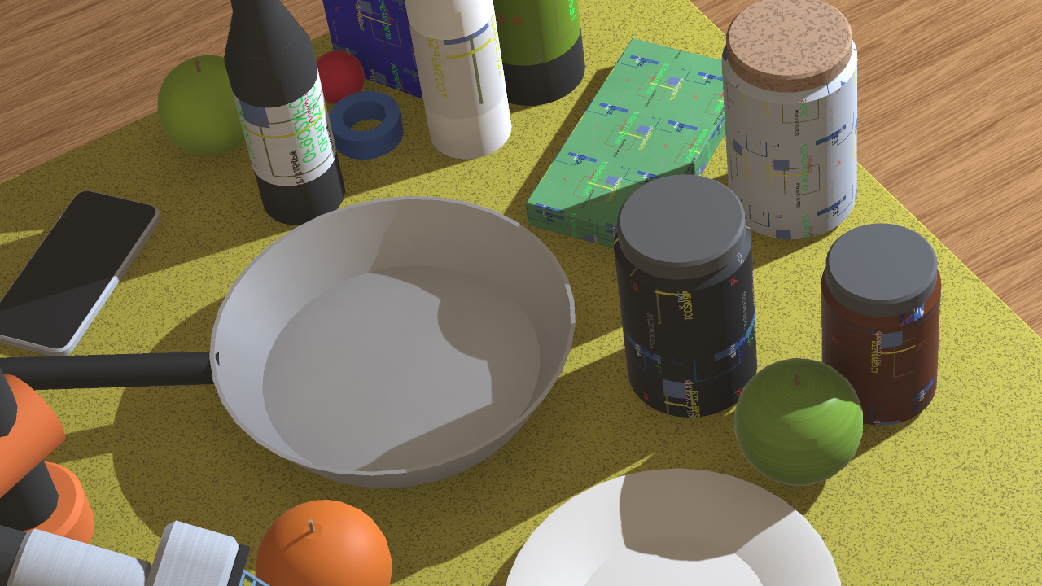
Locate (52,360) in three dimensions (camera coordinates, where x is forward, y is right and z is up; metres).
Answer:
(1.473, -0.302, -0.043)

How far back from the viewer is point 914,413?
1.439 metres

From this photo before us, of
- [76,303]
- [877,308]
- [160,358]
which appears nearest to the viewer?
[877,308]

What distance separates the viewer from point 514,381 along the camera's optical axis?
4.916ft

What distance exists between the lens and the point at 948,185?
2406 millimetres

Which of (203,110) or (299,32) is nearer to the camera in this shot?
(299,32)

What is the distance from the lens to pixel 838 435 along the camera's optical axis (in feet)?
4.518

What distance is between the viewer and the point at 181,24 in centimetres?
271.4

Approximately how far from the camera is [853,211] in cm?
157.4

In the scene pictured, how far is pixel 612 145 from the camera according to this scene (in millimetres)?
1609

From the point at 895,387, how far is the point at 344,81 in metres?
0.493

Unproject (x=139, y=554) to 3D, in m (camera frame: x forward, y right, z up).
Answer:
(1.441, -0.241, -0.165)

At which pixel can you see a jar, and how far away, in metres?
(791, 116), 1.468 metres

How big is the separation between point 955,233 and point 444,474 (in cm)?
105.8

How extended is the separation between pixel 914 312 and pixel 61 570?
0.525m

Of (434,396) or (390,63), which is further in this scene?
(390,63)

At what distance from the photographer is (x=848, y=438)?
1382 mm

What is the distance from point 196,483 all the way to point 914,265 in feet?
1.568
